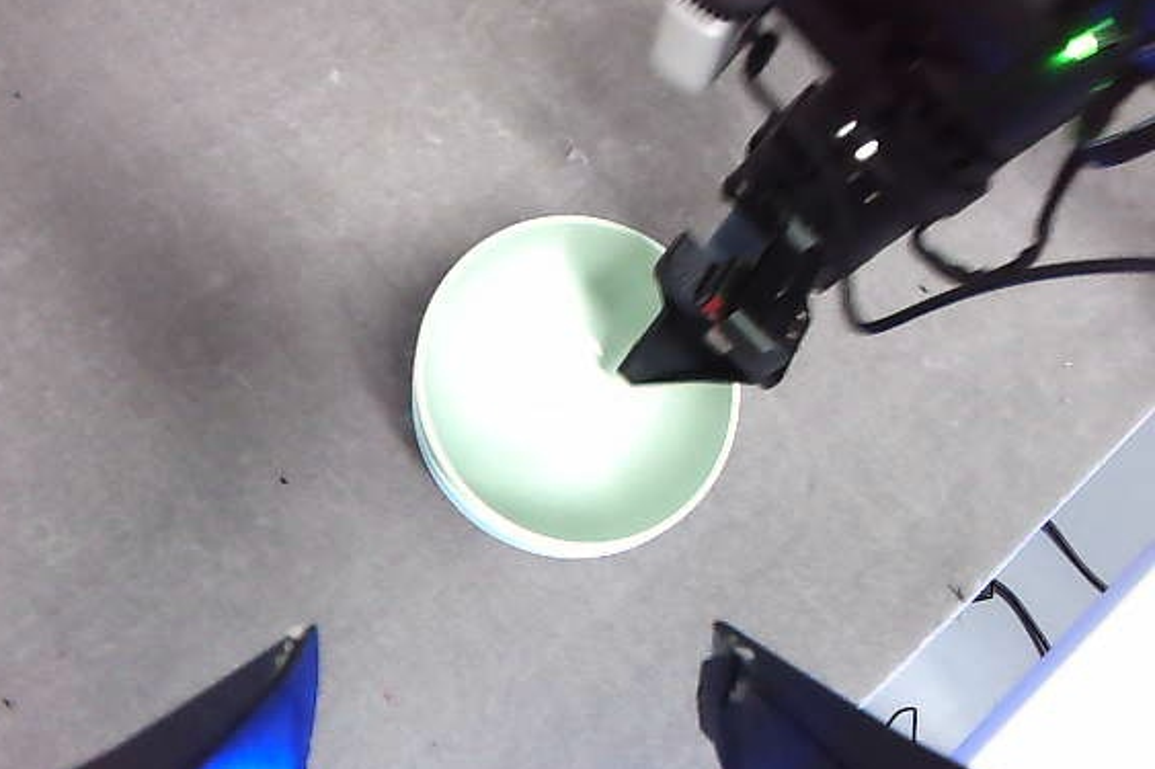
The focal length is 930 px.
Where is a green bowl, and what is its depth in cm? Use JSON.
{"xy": [565, 458], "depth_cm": 43.6}
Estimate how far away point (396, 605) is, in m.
0.42
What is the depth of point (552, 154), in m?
0.50
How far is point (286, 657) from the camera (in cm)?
11.8
